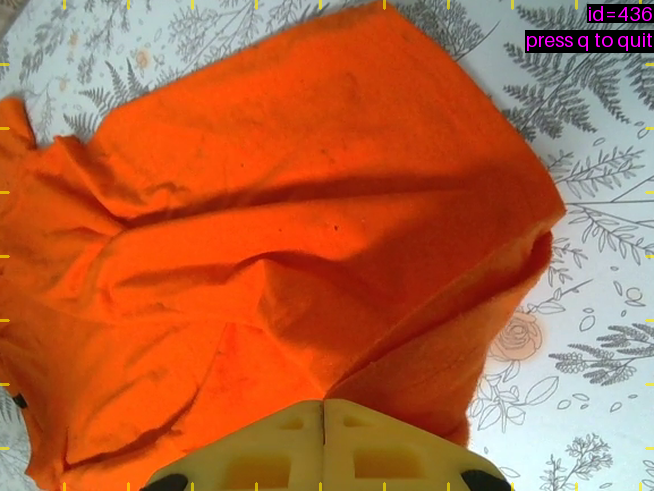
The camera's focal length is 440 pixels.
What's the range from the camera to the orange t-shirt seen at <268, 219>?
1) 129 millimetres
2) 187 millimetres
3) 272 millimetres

3

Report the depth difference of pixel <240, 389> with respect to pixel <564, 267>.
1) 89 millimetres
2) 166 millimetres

1

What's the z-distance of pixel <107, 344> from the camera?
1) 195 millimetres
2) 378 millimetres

2

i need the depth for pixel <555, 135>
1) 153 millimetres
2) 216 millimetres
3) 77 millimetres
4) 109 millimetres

2

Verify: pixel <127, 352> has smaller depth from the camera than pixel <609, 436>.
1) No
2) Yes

1

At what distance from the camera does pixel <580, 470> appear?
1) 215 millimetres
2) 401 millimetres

1

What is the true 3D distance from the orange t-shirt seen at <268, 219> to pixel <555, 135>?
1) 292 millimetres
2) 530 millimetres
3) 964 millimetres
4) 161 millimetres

4

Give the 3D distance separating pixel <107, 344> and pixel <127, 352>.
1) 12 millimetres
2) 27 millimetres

2

